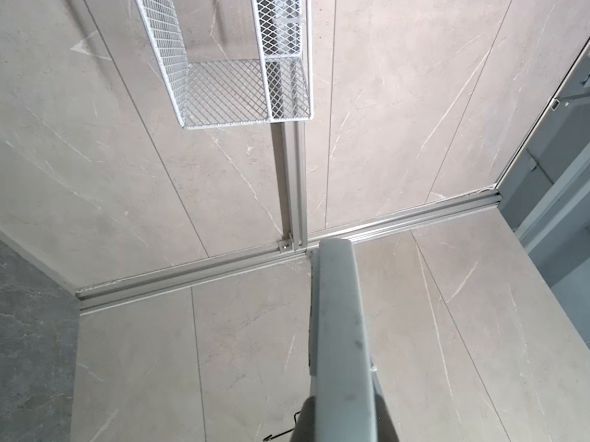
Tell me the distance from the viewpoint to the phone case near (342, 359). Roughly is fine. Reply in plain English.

The phone case near (342, 359) sits 8 cm from the camera.

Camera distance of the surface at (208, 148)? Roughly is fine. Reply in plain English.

The range from the camera to the surface at (208, 148) is 54 cm.

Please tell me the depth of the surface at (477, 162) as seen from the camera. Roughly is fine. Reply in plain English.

The surface at (477, 162) lies at roughly 73 cm from the camera.

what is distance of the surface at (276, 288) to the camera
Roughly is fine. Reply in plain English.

In camera coordinates, the surface at (276, 288) has a depth of 75 cm.

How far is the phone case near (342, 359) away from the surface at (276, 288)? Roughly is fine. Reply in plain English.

The estimated distance from the surface at (276, 288) to the phone case near (342, 359) is 69 cm.

